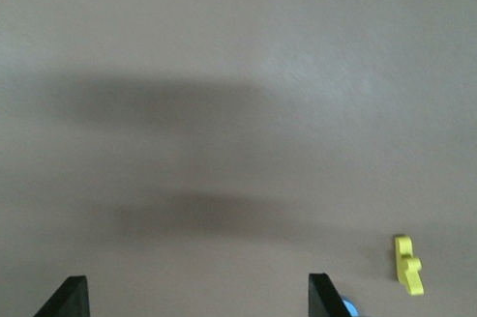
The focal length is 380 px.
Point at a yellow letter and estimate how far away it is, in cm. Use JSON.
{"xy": [408, 264], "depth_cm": 24.6}
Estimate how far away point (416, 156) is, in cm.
25.2
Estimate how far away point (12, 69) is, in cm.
25.9
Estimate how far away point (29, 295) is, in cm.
28.3
